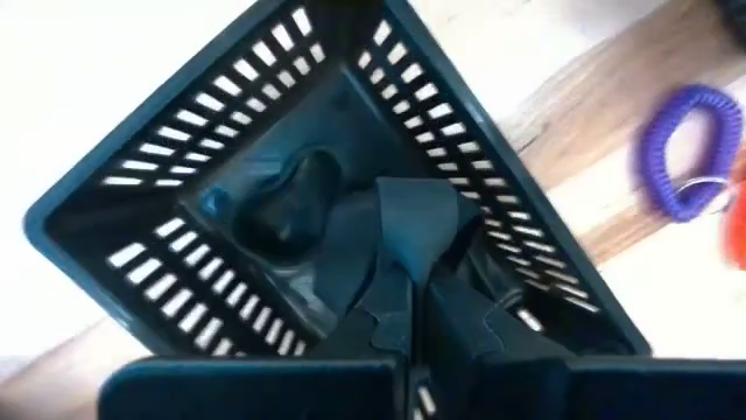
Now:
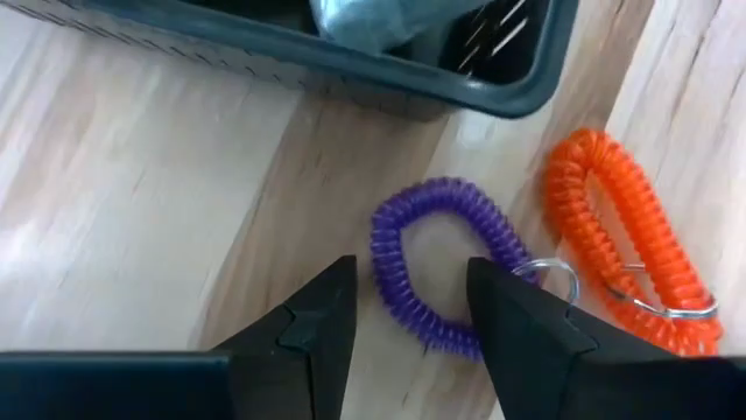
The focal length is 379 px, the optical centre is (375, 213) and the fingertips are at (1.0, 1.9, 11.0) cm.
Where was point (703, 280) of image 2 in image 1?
out of view
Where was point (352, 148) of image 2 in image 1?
[699, 41]
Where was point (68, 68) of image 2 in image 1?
out of view
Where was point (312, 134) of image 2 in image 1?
[674, 22]
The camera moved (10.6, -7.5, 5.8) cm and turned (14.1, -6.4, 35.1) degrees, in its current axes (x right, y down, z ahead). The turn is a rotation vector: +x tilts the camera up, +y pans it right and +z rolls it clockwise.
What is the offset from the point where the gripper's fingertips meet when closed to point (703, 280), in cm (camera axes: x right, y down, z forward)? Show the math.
In image 1: out of view, so can't triangulate
Depth ≈ 10.6 cm
Right of the camera = (x - centre x) × depth / focal length = (703 - 375) × 10.6 / 379 = 9.2 cm
Down from the camera = (y - centre y) × depth / focal length = (280 - 213) × 10.6 / 379 = 1.9 cm
Offset = (right, down, depth) - fingertips = (9.2, 1.9, 10.6) - (1.0, 1.9, 11.0) = (8.2, 0.0, -0.4) cm
Is that point where the fingertips would close? no
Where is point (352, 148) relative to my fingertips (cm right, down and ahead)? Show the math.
In image 1: (699, 41)
Lens distortion: small
Corrected for the turn = (699, 41) rotated by (-14.1, 6.4, -35.1) degrees = (597, -24)
Shift in x = 597 - 352 = 245 px
Pixels from centre = 597 - 375 = 222 px
Depth = (focal length × move right - pixels from centre × move ahead) / shift = (379 × 10.6 - 222 × 5.8) / 245 = (4017.4 - 1287.6) / 245 = 2729.8 / 245 = 11.1 cm
Right of the camera = (x - centre x) × depth / focal length = (352 - 375) × 11.1 / 379 = -0.7 cm
Down from the camera = (y - centre y) × depth / focal length = (148 - 213) × 11.1 / 379 = -1.9 cm
Offset = (right, down, depth) - fingertips = (-0.7, -1.9, 11.1) - (1.0, 1.9, 11.0) = (-1.7, -3.8, 0.1) cm
Is that point where the fingertips would close? no
